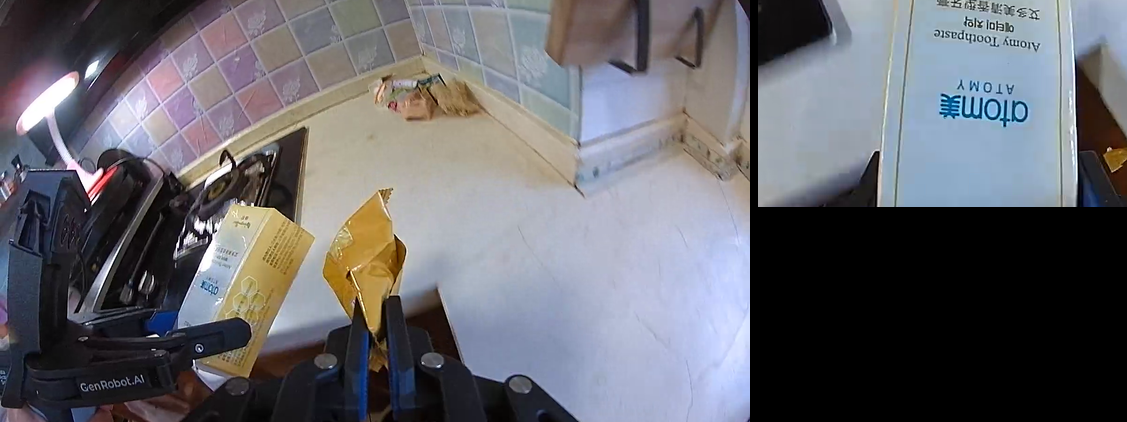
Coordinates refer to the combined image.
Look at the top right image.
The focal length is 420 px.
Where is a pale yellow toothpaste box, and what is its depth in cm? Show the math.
Position in the image: (979, 87)
Edge pixels: (884, 107), (1075, 109)
Size in the image = √((1075 − 884)² + (109 − 107)²) = 191 px
Physical size ≈ 5.0 cm
Depth = focal length × physical size ÷ size in the image = 420 × 5.0 ÷ 191 = 11.0 cm
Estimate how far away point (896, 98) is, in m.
0.100
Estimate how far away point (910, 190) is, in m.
0.094
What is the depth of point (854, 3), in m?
0.245
